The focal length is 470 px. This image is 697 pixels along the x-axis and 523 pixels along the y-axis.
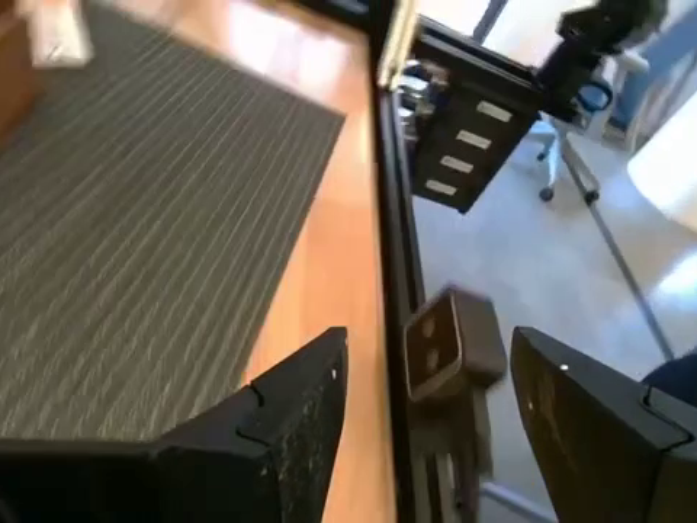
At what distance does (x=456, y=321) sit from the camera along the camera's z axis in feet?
0.713

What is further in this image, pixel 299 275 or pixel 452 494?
pixel 299 275

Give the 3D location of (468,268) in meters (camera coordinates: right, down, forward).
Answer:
(0.452, 0.025, 1.749)

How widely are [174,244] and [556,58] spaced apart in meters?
0.533

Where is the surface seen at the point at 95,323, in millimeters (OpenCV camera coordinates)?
(-110, 27, 210)

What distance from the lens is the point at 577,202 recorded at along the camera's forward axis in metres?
2.509

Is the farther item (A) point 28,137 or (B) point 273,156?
(B) point 273,156

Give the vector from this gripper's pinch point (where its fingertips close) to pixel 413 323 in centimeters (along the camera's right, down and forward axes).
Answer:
(1.9, 1.3, 14.1)

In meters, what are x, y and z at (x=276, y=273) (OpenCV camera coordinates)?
(-0.040, 0.007, 0.266)

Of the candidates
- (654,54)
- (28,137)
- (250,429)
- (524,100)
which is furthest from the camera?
(654,54)

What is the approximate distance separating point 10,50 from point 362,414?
0.784 ft

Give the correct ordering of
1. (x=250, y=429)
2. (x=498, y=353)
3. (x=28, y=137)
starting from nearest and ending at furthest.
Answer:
(x=250, y=429)
(x=498, y=353)
(x=28, y=137)

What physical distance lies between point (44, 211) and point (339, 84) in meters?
0.284

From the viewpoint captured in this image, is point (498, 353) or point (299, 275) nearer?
point (498, 353)

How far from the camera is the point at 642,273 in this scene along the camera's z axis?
223.3 centimetres

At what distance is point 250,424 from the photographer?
0.212ft

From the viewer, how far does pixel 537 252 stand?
6.627ft

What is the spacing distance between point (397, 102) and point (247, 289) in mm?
284

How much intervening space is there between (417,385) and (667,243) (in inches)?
117.25

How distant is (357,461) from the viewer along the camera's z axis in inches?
8.69

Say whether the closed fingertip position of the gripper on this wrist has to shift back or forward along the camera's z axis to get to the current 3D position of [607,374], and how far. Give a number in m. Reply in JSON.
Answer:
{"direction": "back", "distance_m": 0.032}

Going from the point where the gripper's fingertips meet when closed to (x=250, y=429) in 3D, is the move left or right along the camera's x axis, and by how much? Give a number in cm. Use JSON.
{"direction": "left", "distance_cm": 2.9}

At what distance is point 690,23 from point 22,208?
251.3cm

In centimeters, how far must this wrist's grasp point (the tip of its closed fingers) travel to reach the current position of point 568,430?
3.8

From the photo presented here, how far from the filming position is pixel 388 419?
24.2cm

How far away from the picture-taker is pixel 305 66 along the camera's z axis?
0.434 metres

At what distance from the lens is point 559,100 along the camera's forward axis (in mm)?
588
